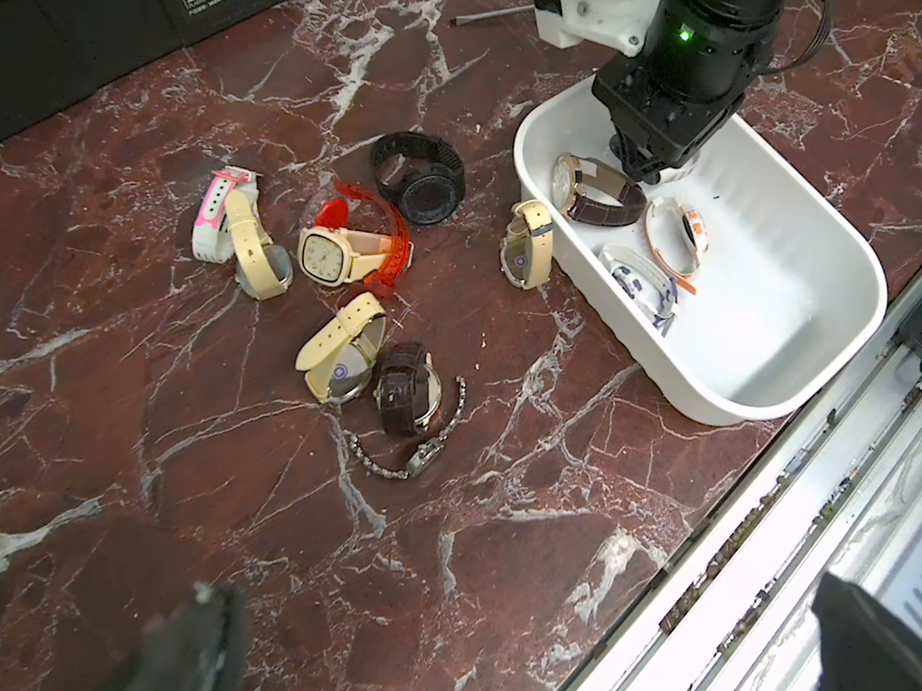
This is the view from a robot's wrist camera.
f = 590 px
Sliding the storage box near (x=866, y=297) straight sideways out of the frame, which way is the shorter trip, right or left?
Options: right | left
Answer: right
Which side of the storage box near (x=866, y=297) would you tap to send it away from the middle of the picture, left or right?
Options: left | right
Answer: left
